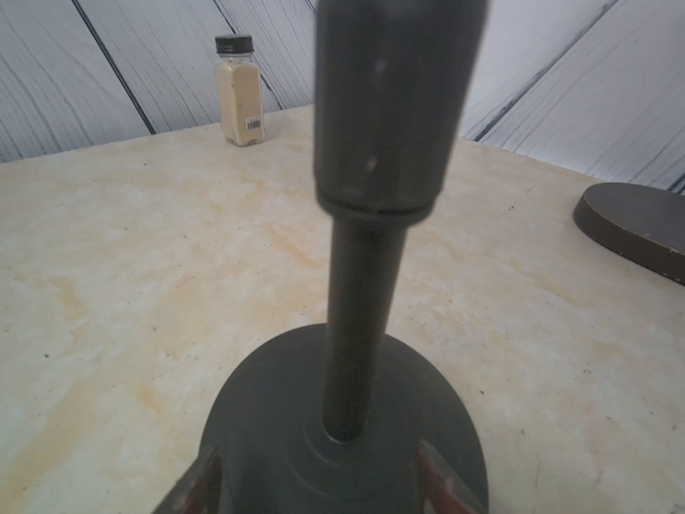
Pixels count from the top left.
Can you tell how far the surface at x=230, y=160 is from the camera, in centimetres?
35.1 centimetres.
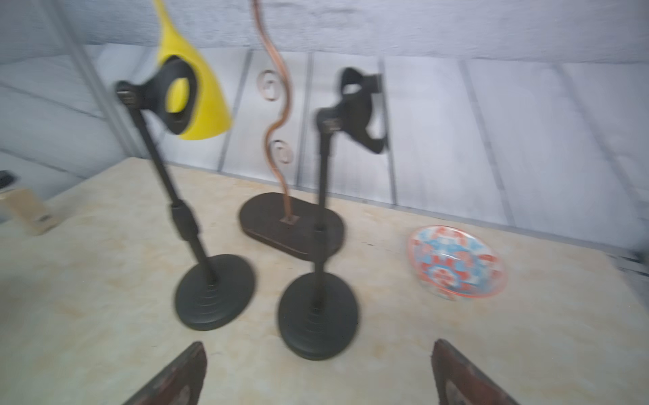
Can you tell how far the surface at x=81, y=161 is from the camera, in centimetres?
56.6 centimetres.
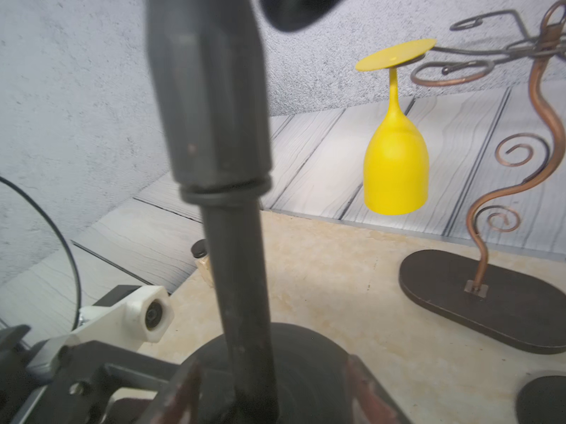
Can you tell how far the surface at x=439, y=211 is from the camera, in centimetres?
50.4 centimetres.
